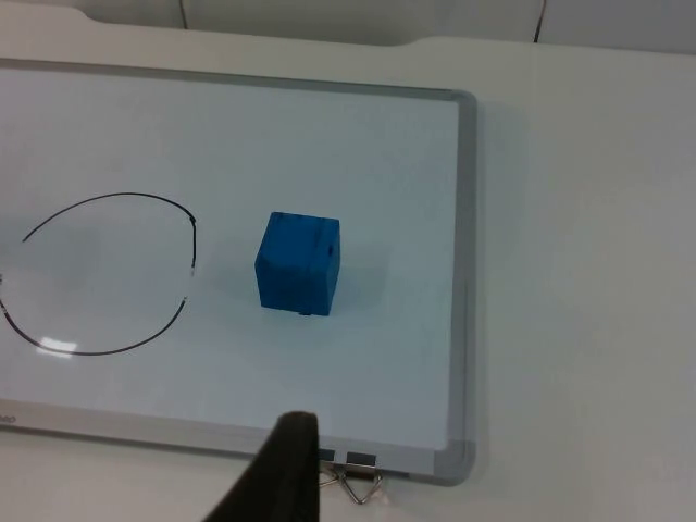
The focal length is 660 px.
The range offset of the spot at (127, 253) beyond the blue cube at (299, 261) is 7 cm.
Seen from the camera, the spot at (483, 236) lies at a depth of 52 cm.
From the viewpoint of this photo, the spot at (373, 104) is 62 cm away.
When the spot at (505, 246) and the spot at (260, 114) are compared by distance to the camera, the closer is the spot at (505, 246).
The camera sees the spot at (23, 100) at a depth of 63 cm.
